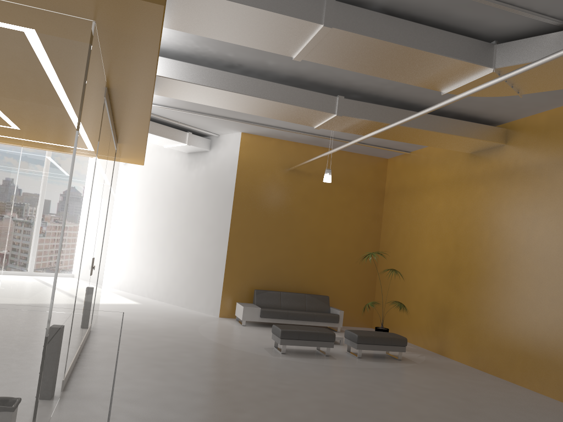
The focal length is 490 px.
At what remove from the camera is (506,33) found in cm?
566

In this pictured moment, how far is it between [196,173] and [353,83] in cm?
627

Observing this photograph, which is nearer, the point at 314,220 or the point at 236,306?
the point at 236,306

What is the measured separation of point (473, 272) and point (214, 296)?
5922mm

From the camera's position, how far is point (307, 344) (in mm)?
8336

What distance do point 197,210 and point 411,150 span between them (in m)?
5.61

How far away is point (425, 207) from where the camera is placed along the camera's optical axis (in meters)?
11.1

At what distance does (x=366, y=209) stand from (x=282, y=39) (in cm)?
782

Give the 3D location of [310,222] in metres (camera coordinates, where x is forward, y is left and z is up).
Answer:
(12.35, -0.74, -0.30)

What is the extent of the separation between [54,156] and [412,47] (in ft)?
12.8

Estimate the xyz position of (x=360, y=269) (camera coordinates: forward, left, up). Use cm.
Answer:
(1269, -207, -152)

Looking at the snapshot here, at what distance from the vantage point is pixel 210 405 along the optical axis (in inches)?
204

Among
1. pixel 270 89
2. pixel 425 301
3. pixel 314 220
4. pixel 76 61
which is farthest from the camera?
pixel 314 220

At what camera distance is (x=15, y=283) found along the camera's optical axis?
11.4 ft

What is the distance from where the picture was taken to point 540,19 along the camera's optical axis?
5.21 m

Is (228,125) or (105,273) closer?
(228,125)

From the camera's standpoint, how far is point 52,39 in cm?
361

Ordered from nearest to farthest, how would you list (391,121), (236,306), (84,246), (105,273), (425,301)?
(84,246)
(391,121)
(425,301)
(236,306)
(105,273)

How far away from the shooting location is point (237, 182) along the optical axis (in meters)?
11.9

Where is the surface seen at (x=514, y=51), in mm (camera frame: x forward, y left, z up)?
(5569, -2666, 1824)

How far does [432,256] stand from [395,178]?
2.72 metres

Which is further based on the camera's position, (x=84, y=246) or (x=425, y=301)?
(x=425, y=301)

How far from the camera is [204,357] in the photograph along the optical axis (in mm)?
7339
